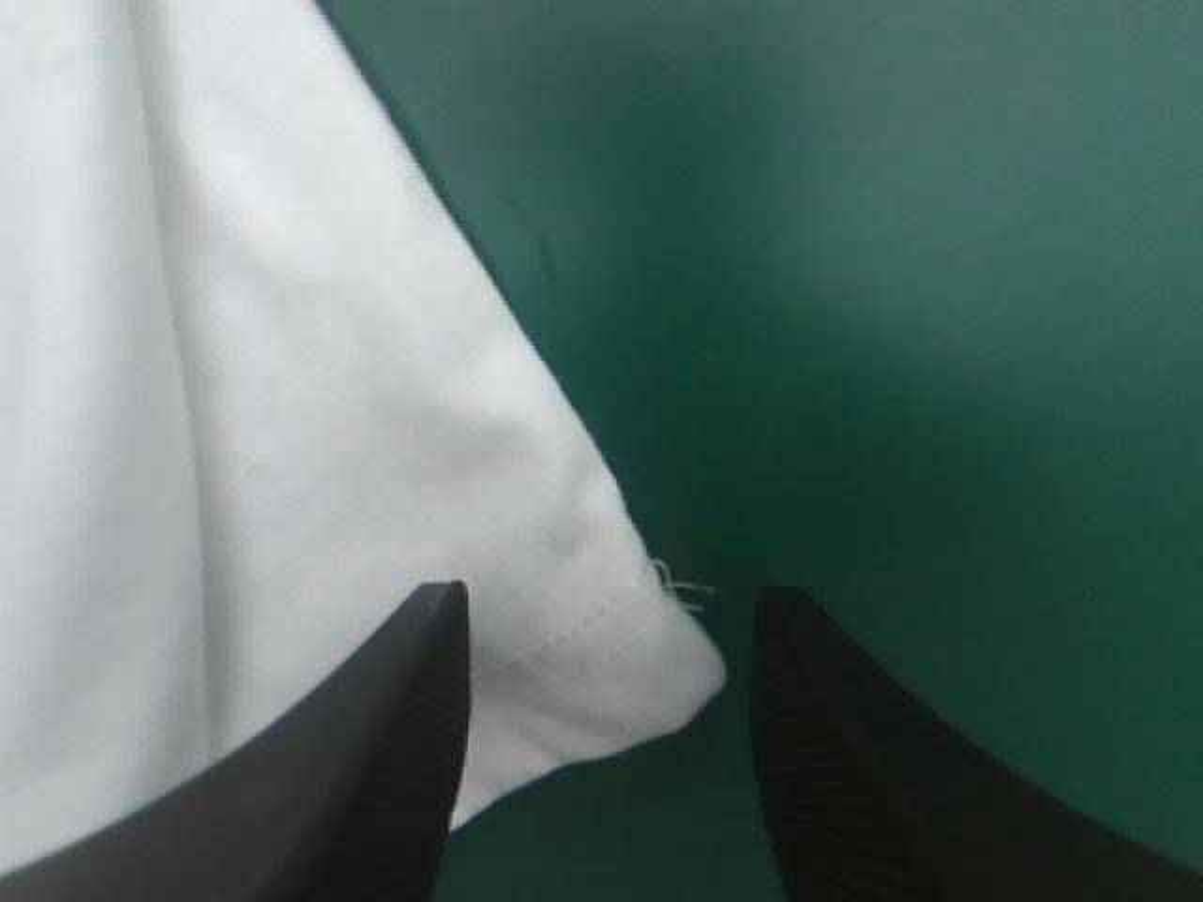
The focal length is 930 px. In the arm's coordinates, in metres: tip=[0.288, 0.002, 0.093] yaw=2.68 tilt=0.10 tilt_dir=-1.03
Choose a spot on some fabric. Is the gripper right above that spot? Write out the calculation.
Fabric: at (282, 414)
Spot straight below the gripper: (613, 624)
Offset right in the picture ~ -0.047 m
Offset up in the picture ~ 0.027 m
Picture right, in the arm's axes = (cos(yaw), sin(yaw)) = (cos(2.68), sin(2.68)) = (-0.895, 0.445)
Picture up, in the arm's axes = (-sin(yaw), cos(yaw)) = (-0.445, -0.895)
Move = offset right * picture right + offset up * picture up = -0.047 * (-0.895, 0.445) + 0.027 * (-0.445, -0.895) = (0.030, -0.045) m
New position = tip + move = (0.288, 0.002) + (0.030, -0.045) = (0.318, -0.043) m
Distance to move = sqrt(0.030**2 + (-0.045)**2) = 0.054 m
Lined up (within 0.02 m)? 0.054 >= 0.02, so no
